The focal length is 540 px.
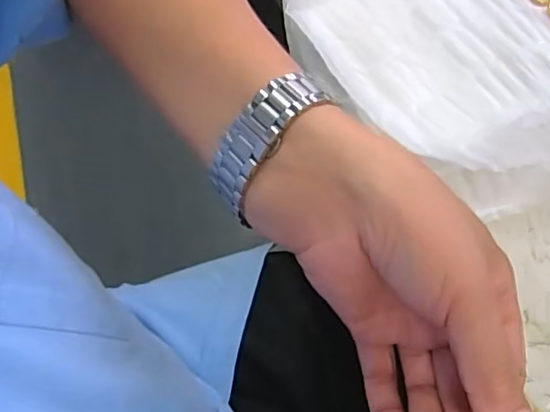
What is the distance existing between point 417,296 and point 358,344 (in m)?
0.080

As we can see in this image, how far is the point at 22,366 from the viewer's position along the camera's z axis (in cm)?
20.5

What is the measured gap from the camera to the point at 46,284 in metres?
0.224

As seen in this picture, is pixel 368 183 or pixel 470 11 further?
pixel 470 11

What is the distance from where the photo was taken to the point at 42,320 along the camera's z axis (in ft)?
0.717

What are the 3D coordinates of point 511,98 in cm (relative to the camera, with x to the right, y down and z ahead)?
(18.0, -8.1, 39.7)

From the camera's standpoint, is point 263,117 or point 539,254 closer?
point 263,117

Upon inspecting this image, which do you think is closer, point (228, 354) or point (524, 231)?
point (524, 231)

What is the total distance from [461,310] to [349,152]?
2.95 inches

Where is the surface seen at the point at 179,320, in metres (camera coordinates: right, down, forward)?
(-0.073, 0.090, 0.430)

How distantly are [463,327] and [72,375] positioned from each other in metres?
0.156

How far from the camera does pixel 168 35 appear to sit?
0.840 feet

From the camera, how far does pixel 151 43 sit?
0.868ft

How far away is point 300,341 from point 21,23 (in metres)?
0.272

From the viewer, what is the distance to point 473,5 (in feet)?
1.500

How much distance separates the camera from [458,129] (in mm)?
380

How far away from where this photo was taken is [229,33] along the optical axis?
9.60 inches

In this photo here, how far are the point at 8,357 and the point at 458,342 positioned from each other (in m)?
0.166

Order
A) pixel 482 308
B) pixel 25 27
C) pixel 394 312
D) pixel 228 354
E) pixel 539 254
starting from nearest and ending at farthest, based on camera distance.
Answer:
1. pixel 482 308
2. pixel 394 312
3. pixel 25 27
4. pixel 539 254
5. pixel 228 354

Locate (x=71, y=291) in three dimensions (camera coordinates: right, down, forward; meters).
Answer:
(-0.085, 0.036, 0.238)

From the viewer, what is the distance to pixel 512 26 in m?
0.437

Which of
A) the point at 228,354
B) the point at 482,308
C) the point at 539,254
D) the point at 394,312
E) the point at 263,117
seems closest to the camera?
the point at 482,308

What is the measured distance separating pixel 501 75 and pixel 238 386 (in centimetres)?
31.2
